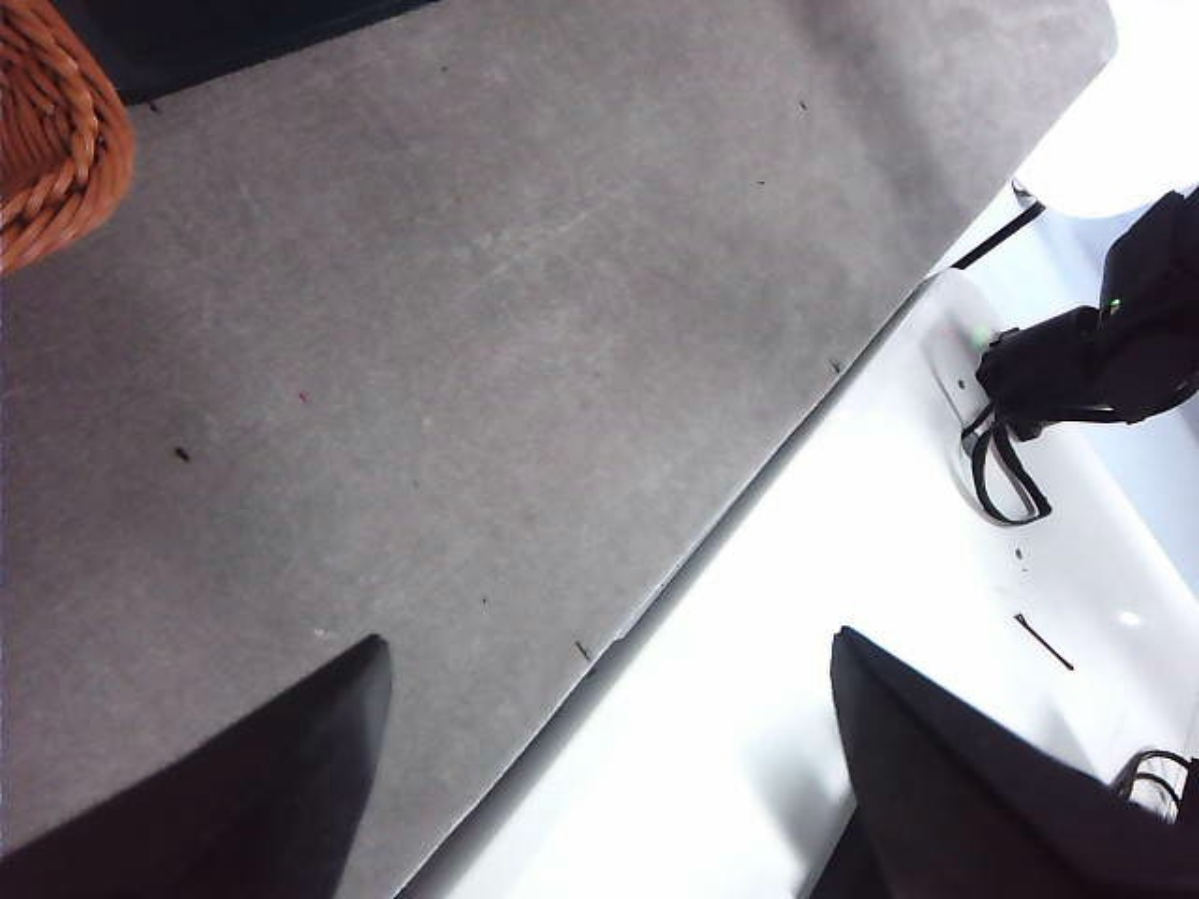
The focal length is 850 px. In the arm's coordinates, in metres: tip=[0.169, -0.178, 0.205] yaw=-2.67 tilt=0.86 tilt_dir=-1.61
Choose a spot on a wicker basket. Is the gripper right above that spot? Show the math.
Wicker basket: at (64, 122)
Where the gripper would land: (332, 725)
Offset right in the image ≈ -0.099 m
Offset up in the image ≈ 0.143 m
Image right, in the arm's axes = (cos(yaw), sin(yaw)) = (cos(-2.67), sin(-2.67)) = (-0.891, -0.454)
Image up, in the arm's axes = (-sin(yaw), cos(yaw)) = (0.454, -0.891)
Move = offset right × image right + offset up × image up = -0.099 × (-0.891, -0.454) + 0.143 × (0.454, -0.891) = (0.153, -0.082) m
Target = tip + move = (0.169, -0.178) + (0.153, -0.082) = (0.322, -0.260) m
Distance to move = √(0.153² + (-0.082)²) = 0.174 m
Lined up (within 0.02 m)? 0.174 ≥ 0.02, so no
